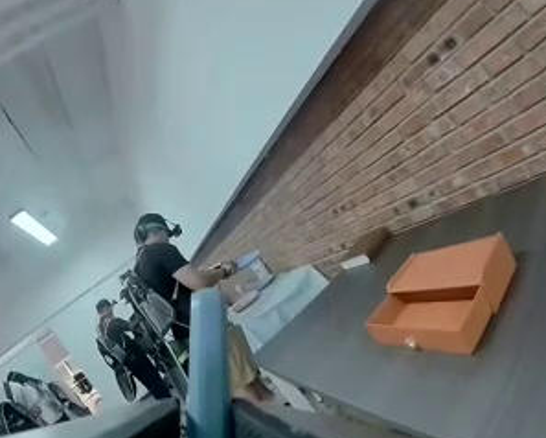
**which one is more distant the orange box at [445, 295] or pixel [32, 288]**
Measured from the camera, the farther of the orange box at [445, 295] and pixel [32, 288] is pixel [32, 288].

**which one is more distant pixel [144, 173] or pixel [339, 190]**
Measured from the camera, the farther of pixel [144, 173] and pixel [339, 190] is pixel [144, 173].

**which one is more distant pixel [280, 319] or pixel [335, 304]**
Measured from the camera, the farther of pixel [280, 319] and pixel [335, 304] is pixel [280, 319].

